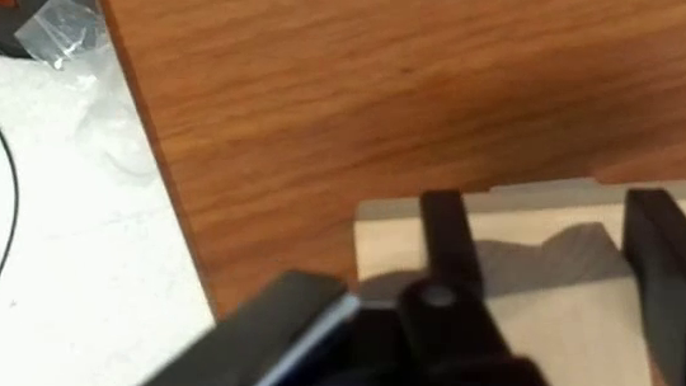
depth from camera for the light-wood cube seen at x=583, y=352
Write "NOT_FOUND" for anything that's not in the picture. -> 15.8 cm.
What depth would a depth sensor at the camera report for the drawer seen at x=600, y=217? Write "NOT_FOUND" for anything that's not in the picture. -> NOT_FOUND
For this image, determine the depth of point x=579, y=151. -> 24.2 cm.
